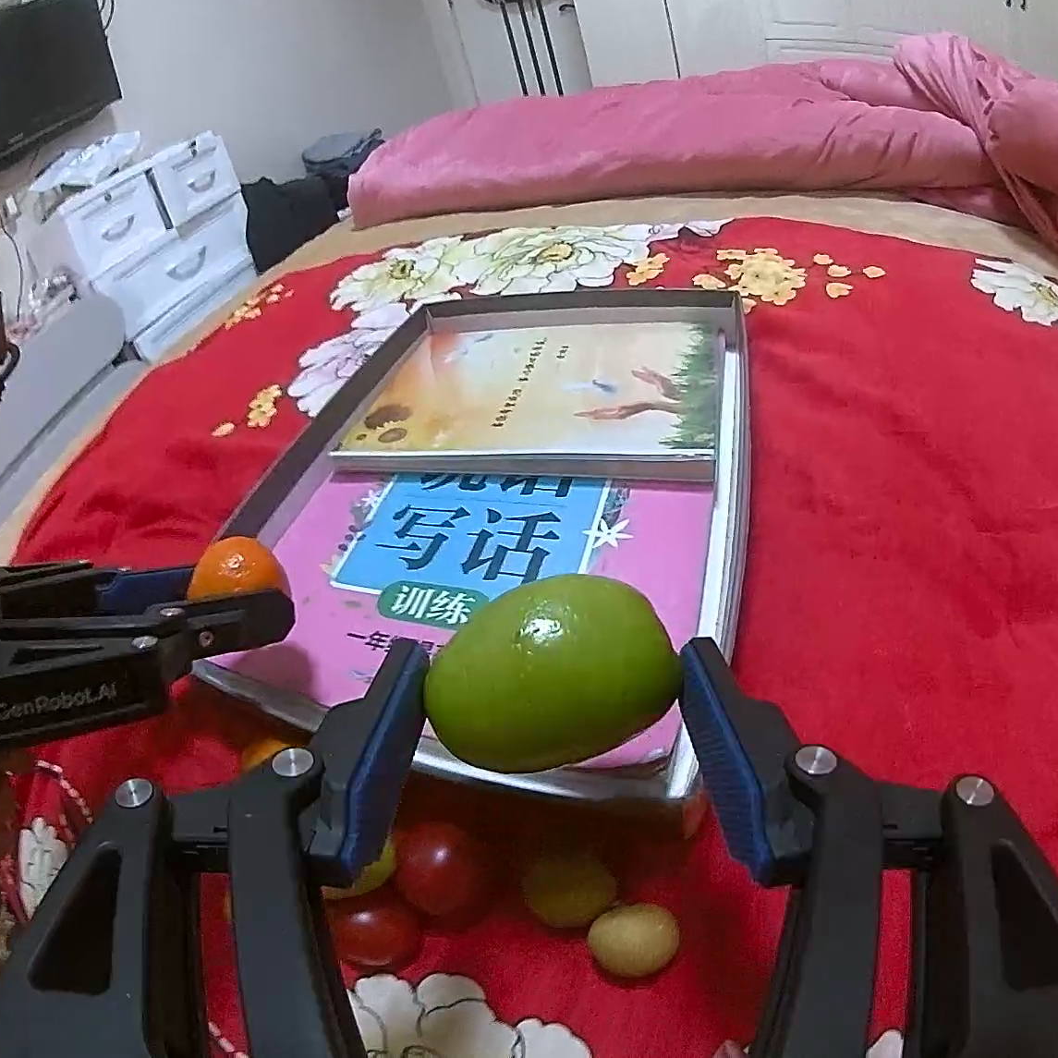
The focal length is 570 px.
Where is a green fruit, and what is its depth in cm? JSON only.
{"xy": [570, 663], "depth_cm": 9.8}
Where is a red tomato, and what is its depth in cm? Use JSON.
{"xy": [442, 864], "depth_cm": 13.7}
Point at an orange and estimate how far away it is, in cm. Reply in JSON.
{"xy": [237, 564], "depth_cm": 17.7}
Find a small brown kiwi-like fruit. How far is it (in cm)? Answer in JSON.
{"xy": [637, 939], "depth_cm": 11.4}
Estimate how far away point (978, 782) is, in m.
0.059
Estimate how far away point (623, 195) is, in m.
0.628
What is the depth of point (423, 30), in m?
2.340
